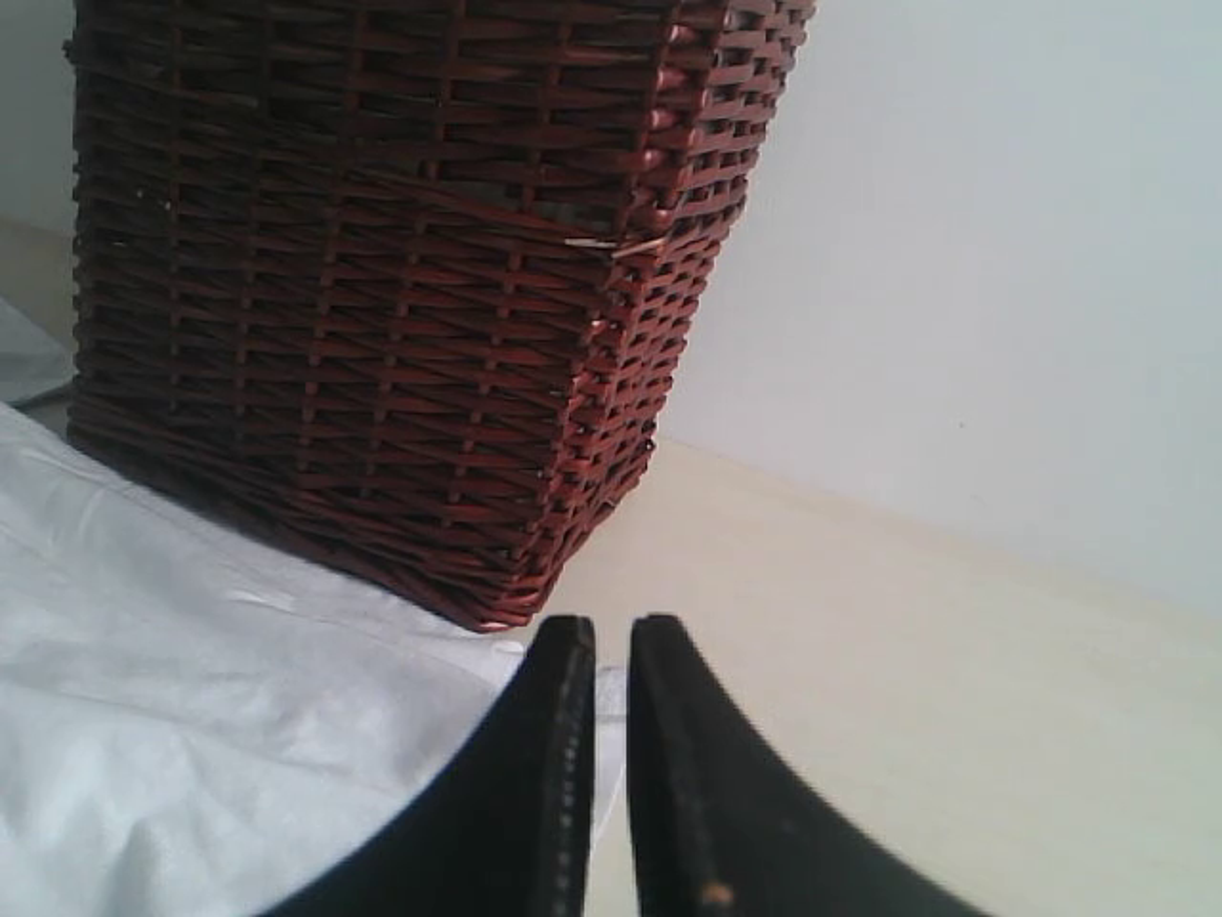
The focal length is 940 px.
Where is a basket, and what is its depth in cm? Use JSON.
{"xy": [401, 239], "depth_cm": 39.4}
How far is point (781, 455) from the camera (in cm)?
70.0
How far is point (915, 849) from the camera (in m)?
0.396
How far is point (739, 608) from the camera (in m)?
0.526
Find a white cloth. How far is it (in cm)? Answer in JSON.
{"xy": [226, 707], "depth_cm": 37.2}
